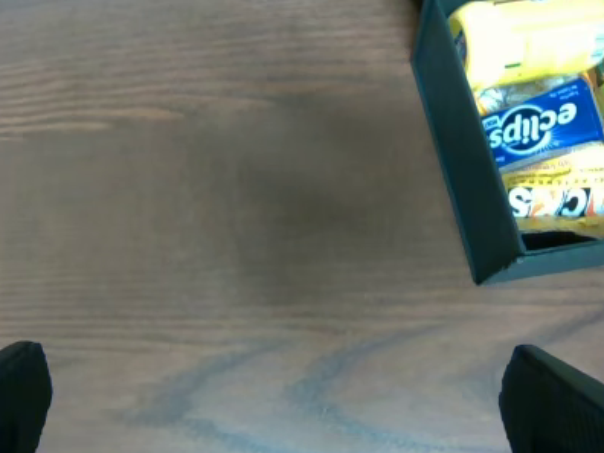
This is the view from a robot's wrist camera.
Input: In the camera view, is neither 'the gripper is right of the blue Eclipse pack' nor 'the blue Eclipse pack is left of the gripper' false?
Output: no
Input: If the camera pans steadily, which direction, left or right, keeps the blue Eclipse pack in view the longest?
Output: right
